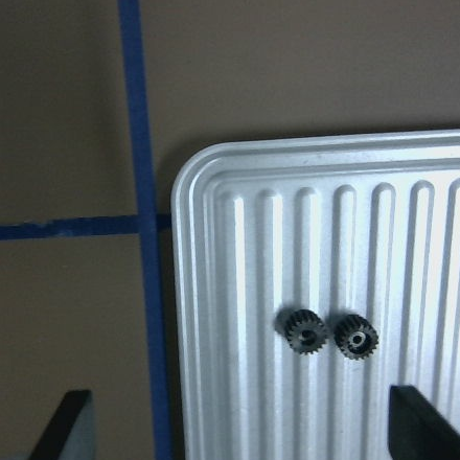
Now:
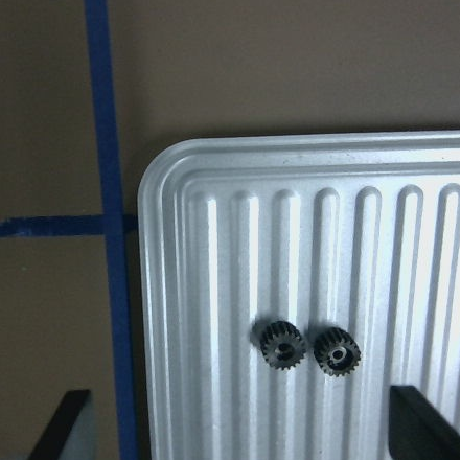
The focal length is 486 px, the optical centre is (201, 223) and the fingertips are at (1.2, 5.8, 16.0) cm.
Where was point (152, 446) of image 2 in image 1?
[184, 430]
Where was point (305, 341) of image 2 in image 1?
[327, 327]
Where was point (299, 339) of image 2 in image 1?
[321, 325]
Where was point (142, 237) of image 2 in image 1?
[175, 235]
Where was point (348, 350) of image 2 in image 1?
[367, 335]
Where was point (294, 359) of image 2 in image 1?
[316, 344]
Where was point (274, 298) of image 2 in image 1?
[297, 288]
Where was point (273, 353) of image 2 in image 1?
[297, 339]
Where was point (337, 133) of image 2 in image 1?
[353, 134]
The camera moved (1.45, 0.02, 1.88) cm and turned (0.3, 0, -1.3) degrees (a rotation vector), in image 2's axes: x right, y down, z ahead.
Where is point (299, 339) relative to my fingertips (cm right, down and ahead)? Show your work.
Same point in image 1: (321, 325)
Lens distortion: small
Corrected for the turn = (321, 325) rotated by (-0.3, 0, 1.3) degrees = (319, 330)
Disparity in x = 319 − 299 = 20 px
Pixels from centre = 319 − 201 = 118 px
Depth = (focal length × move right − pixels from centre × move ahead) ÷ disparity = (486 × 1.45 − 118 × 1.88) ÷ 20 = (704.7 − 221.84) ÷ 20 = 482.86 ÷ 20 = 24.1 cm
Right of the camera = (x − centre x) × depth ÷ focal length = (299 − 201) × 24.1 ÷ 486 = 4.9 cm
Down from the camera = (y − centre y) × depth ÷ focal length = (339 − 223) × 24.1 ÷ 486 = 5.8 cm
From the fingertips = (right, down, depth) − fingertips = (4.9, 5.8, 24.1) − (1.2, 5.8, 16.0) = (3.7, 0.0, 8.1) cm
If I closed now, would that point be between the fingertips? no
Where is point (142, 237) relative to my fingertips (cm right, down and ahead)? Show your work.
Same point in image 1: (175, 235)
Lens distortion: small
Corrected for the turn = (175, 235) rotated by (-0.3, 0, 1.3) degrees = (175, 237)
Disparity in x = 175 − 142 = 33 px
Pixels from centre = 175 − 201 = -26 px
Depth = (focal length × move right − pixels from centre × move ahead) ÷ disparity = (486 × 1.45 − (-26) × 1.88) ÷ 33 = (704.7 − (-48.88)) ÷ 33 = 753.58 ÷ 33 = 22.8 cm
Right of the camera = (x − centre x) × depth ÷ focal length = (142 − 201) × 22.8 ÷ 486 = -2.8 cm
Down from the camera = (y − centre y) × depth ÷ focal length = (237 − 223) × 22.8 ÷ 486 = 0.7 cm
From the fingertips = (right, down, depth) − fingertips = (-2.8, 0.7, 22.8) − (1.2, 5.8, 16.0) = (-4.0, -5.1, 6.8) cm
If I closed now, would that point be between the fingertips? no
